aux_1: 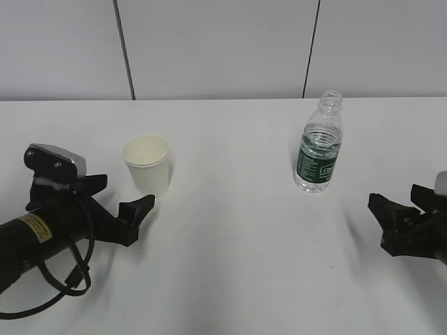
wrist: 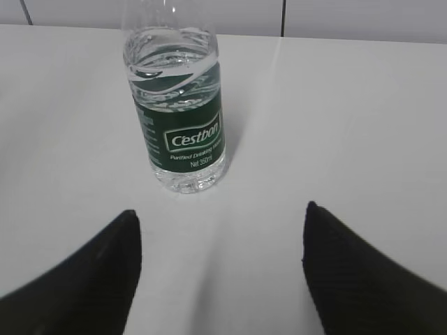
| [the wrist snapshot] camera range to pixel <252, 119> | 337 millimetres. |
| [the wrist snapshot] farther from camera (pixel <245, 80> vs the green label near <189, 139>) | Pixel <245, 80>. |
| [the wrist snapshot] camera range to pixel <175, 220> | 251 millimetres. |
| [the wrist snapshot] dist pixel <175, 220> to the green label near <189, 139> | 63 millimetres. |
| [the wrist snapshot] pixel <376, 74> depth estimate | 384 millimetres. |
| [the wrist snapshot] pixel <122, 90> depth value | 392 millimetres. |
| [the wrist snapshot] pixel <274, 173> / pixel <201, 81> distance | 107 millimetres. |
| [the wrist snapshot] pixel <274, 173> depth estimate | 280 millimetres. |
